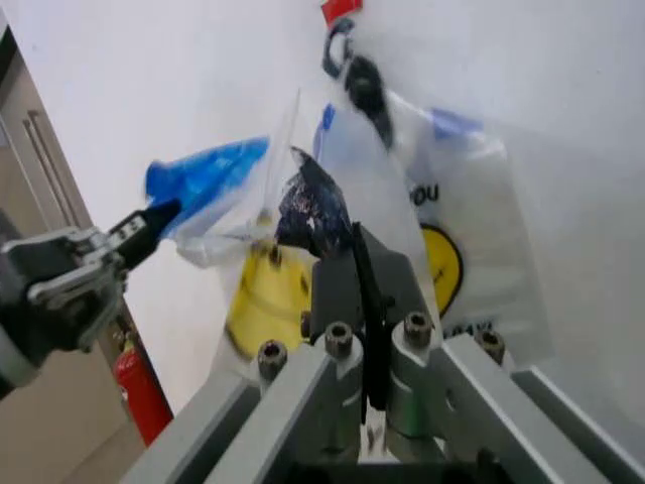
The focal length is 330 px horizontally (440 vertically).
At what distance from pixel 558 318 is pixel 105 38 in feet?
2.893

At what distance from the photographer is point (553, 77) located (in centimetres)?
37.0

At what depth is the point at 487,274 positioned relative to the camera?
1.428 feet

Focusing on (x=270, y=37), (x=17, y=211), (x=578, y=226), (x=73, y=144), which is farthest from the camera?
(x=17, y=211)

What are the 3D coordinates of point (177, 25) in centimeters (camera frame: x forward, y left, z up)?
(58.0, 25.3, 29.2)

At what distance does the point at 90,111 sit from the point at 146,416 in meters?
0.616

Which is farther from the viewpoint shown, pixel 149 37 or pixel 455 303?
pixel 149 37

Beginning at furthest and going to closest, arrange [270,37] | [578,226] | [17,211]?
[17,211], [270,37], [578,226]

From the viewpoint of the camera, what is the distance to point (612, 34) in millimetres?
341

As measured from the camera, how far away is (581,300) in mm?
410

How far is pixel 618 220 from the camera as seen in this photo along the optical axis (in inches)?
14.76

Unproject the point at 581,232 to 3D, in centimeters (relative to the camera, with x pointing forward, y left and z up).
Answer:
(39.3, -31.7, 1.1)

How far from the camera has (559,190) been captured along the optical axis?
1.289 feet

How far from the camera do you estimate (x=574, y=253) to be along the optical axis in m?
0.401

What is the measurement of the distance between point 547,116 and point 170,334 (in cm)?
81.8

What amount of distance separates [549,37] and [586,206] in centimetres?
15.3

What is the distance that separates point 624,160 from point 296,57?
423 millimetres

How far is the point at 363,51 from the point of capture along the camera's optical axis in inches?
17.91

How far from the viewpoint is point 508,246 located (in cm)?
41.0

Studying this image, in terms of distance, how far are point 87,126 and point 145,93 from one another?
0.739 ft

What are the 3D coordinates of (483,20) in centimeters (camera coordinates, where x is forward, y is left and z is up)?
(38.6, -19.4, 19.9)

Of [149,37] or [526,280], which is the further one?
[149,37]

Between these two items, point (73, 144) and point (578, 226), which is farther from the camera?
point (73, 144)
